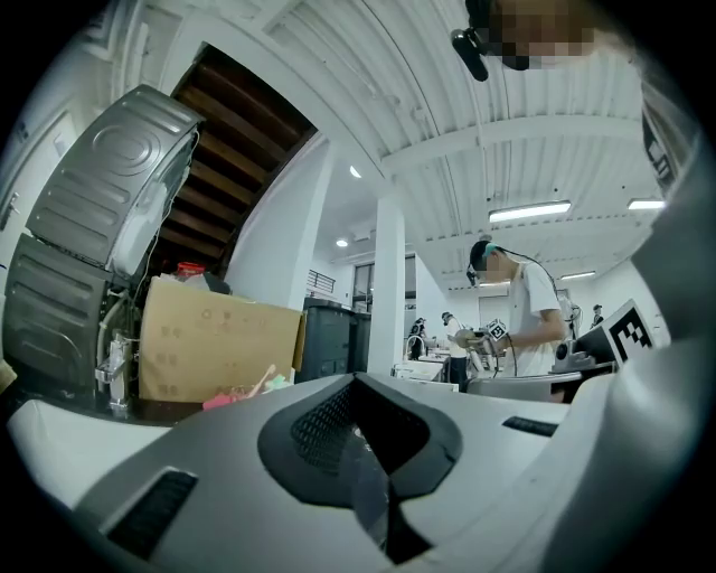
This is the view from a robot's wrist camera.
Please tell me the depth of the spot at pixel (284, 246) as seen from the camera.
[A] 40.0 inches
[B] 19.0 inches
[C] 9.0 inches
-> A
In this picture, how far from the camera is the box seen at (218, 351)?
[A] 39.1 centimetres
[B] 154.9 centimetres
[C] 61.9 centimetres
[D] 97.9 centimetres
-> A
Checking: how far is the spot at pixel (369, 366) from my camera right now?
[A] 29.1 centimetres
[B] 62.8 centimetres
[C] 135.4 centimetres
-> C
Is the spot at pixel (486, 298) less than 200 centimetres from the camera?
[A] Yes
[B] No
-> B
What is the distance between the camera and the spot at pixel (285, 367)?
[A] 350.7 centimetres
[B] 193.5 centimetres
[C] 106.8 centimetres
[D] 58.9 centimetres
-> D
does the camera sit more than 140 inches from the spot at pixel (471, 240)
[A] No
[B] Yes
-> A
